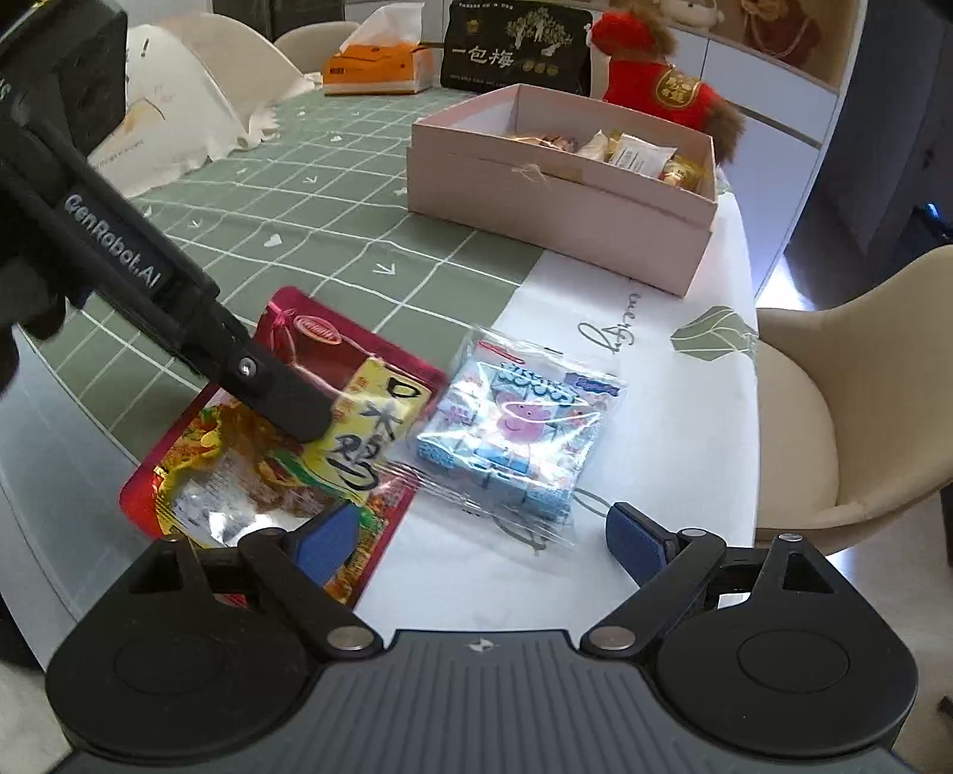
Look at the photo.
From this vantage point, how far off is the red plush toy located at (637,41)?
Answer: 37.2cm
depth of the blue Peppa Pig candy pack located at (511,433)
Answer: 16.7cm
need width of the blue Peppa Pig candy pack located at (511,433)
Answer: 6.1cm
